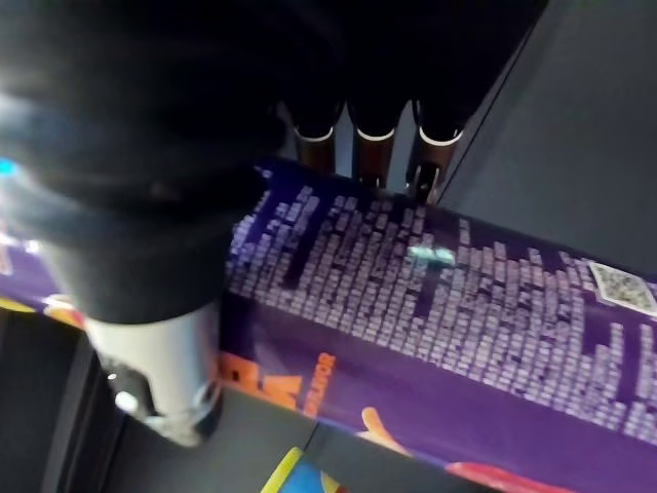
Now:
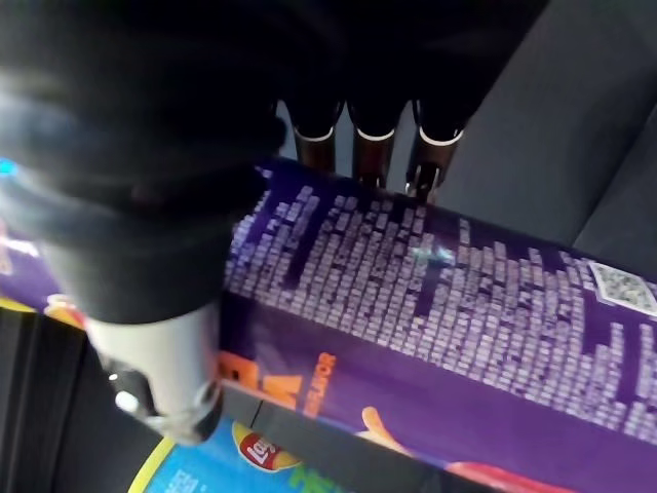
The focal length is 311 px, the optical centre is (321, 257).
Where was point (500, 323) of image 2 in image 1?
moved
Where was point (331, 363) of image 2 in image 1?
moved
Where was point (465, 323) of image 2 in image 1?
moved
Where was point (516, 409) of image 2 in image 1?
moved
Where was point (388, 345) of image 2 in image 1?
moved
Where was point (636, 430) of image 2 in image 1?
moved
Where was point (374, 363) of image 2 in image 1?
moved
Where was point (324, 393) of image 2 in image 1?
moved
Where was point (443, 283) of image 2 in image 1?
moved
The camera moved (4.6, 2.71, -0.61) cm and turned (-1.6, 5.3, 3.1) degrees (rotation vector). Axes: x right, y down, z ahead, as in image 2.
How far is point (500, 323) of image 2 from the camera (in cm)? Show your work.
In image 1: it moved, so can't triangulate
Estimated depth: about 8.6 cm
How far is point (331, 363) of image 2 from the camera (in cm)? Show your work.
In image 1: it moved, so can't triangulate
Estimated depth: about 8.5 cm
